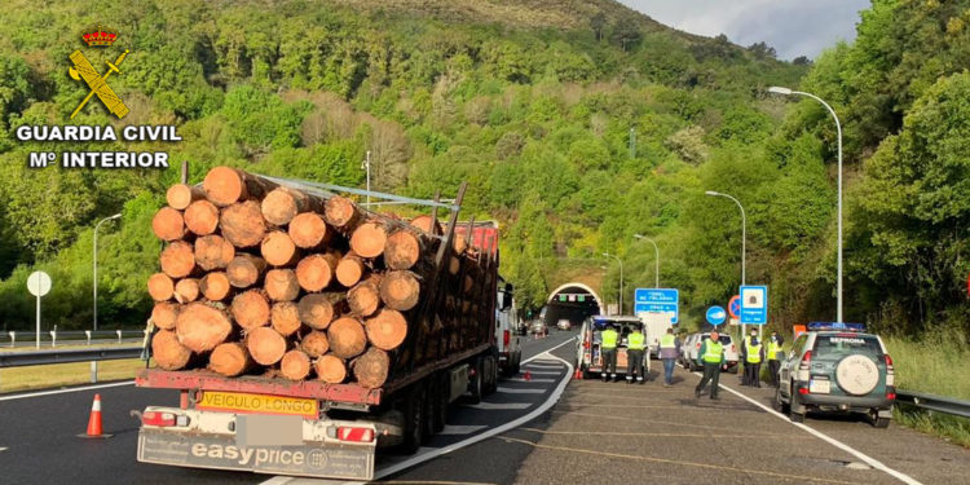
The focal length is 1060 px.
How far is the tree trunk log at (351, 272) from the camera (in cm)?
1024.2
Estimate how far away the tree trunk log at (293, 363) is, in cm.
1010.2
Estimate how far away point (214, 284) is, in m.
10.41
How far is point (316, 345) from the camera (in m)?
10.16
